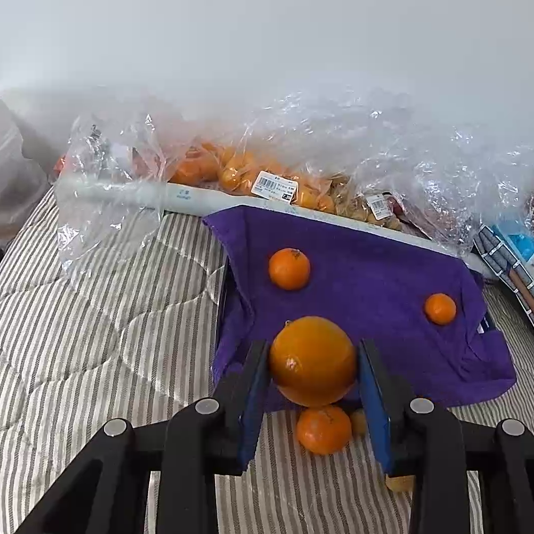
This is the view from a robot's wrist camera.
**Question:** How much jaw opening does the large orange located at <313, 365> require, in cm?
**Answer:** 3.1

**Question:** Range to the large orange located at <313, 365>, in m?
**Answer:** 0.102

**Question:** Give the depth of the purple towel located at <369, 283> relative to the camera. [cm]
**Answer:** 36.4

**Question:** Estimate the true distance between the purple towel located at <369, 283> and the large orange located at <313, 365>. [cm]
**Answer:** 27.1

